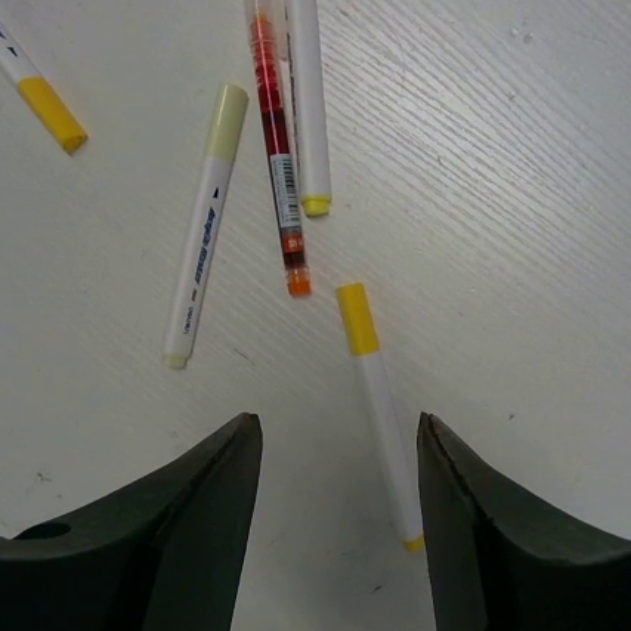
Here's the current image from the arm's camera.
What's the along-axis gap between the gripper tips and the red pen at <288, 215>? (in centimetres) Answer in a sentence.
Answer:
Counting only the direction the gripper points, the red pen at <288, 215> is ahead of the jaw tips by 12.0 centimetres.
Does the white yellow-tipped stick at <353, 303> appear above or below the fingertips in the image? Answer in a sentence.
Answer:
In the image, the white yellow-tipped stick at <353, 303> is above the fingertips.
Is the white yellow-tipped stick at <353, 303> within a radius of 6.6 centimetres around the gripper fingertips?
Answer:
No.
